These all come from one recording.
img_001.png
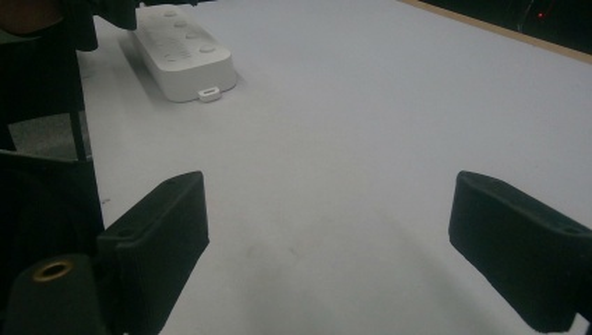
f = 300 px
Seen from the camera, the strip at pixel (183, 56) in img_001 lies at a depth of 28.1 cm.
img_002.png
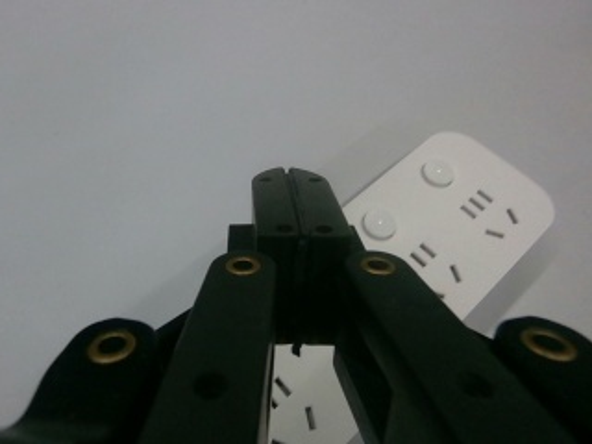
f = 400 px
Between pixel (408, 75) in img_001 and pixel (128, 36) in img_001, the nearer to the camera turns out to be pixel (408, 75) in img_001.
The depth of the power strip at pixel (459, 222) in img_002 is 18.9 cm.
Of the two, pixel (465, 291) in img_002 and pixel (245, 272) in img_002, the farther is pixel (465, 291) in img_002.
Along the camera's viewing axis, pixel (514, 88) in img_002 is 27.8 cm out.
